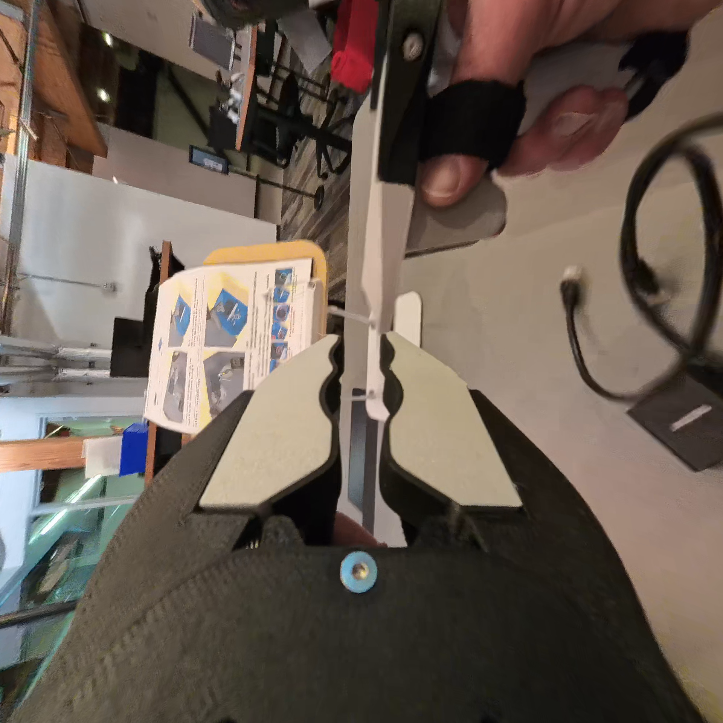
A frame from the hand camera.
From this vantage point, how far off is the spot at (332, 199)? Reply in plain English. The depth is 2.87 m.
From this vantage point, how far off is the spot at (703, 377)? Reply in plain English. The depth is 0.20 m.
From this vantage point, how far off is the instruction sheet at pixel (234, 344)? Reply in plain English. The depth is 0.49 m.
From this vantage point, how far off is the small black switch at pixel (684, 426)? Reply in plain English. The depth is 0.20 m.
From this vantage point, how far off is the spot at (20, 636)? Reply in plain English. The depth is 3.02 m.
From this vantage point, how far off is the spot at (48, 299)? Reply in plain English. The depth is 3.55 m.
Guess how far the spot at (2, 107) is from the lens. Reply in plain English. Around 2.74 m.
